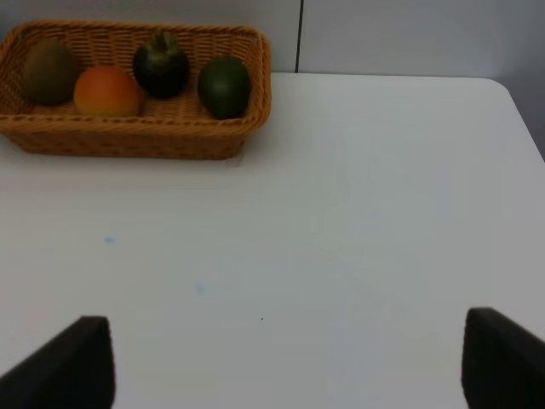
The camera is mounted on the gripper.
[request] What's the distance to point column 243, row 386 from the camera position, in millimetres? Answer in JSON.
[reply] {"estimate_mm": 389}
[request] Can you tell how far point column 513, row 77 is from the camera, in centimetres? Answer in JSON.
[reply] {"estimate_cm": 69.2}
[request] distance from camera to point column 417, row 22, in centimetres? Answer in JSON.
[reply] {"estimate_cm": 63.3}
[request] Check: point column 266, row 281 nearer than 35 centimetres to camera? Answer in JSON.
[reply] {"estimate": false}
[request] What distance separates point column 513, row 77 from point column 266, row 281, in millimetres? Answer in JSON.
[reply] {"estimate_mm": 470}
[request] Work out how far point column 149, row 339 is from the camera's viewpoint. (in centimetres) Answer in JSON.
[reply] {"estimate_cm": 41.3}
